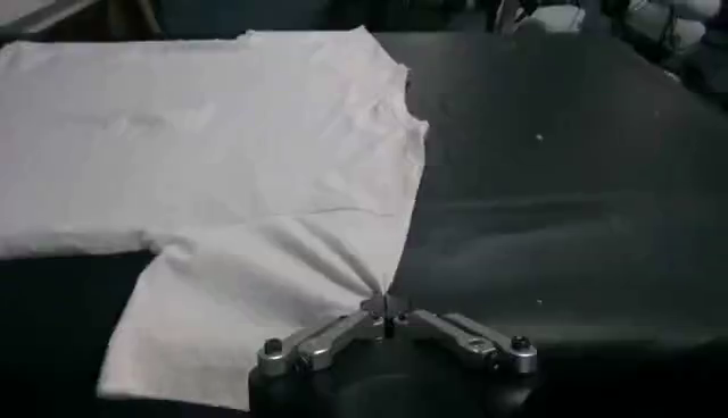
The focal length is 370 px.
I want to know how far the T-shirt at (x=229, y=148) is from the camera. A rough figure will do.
40 centimetres
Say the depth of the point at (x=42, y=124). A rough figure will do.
43 centimetres
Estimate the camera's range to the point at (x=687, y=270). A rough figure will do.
29 centimetres
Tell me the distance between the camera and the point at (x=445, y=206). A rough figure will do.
34 centimetres
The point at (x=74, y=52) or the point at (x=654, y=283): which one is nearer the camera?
the point at (x=654, y=283)
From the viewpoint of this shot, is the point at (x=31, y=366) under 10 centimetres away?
nope
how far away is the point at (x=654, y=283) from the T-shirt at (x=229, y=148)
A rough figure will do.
40 centimetres
